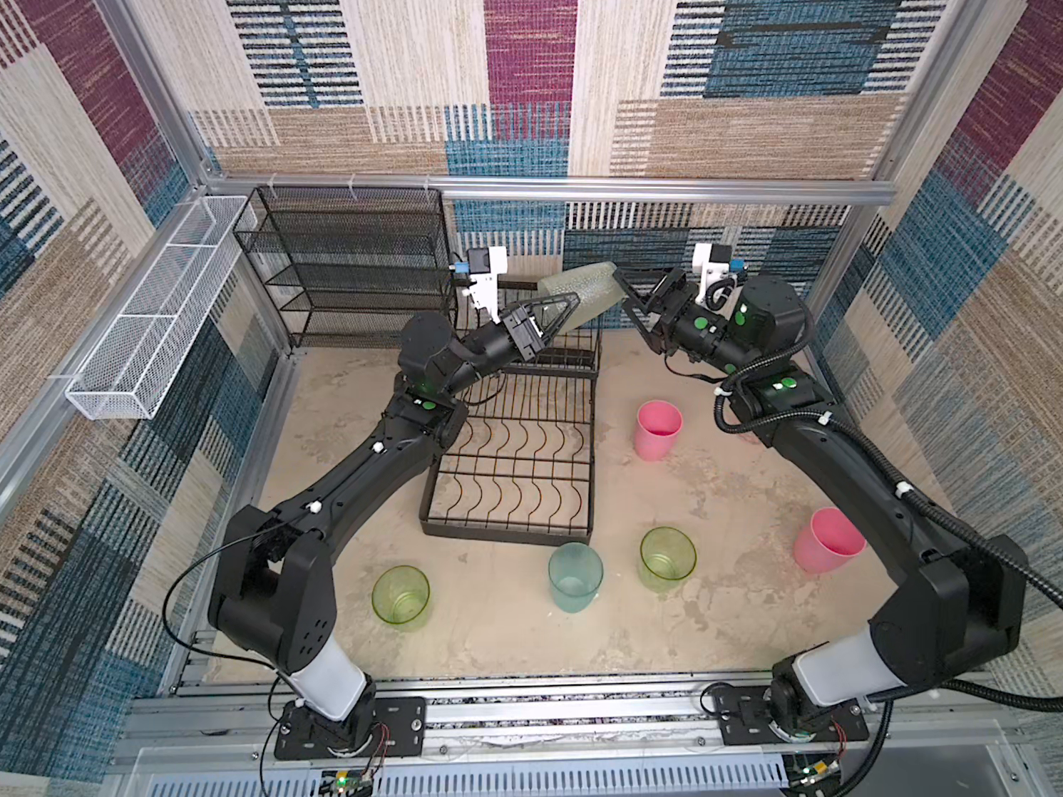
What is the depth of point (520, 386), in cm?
112.6
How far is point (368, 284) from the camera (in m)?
1.163
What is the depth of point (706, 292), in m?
0.668
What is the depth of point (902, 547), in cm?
45.9
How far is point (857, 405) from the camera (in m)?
1.094
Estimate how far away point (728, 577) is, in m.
0.885
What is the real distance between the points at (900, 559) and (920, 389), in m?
0.587
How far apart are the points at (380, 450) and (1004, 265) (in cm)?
86.2
